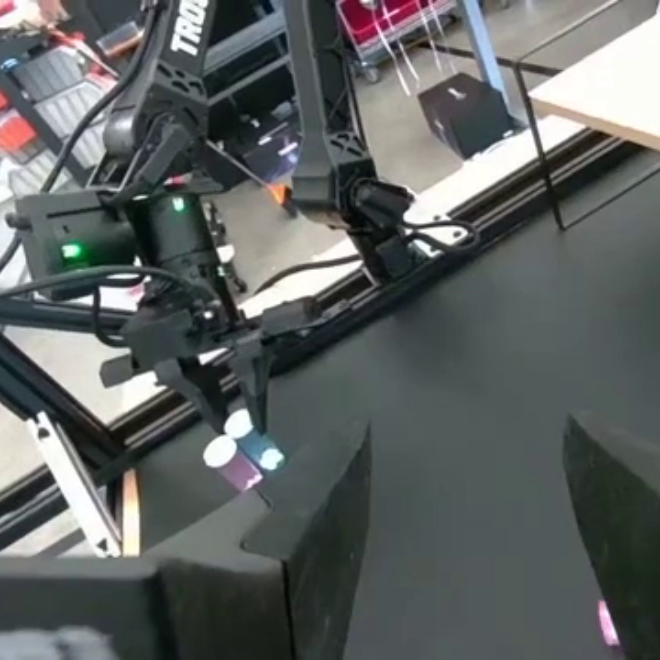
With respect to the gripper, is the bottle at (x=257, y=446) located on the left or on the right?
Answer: left
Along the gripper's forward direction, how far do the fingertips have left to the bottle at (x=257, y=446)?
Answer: 0.34 meters
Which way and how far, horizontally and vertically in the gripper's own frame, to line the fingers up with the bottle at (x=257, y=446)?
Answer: left by 0.14 meters, down by 0.21 meters
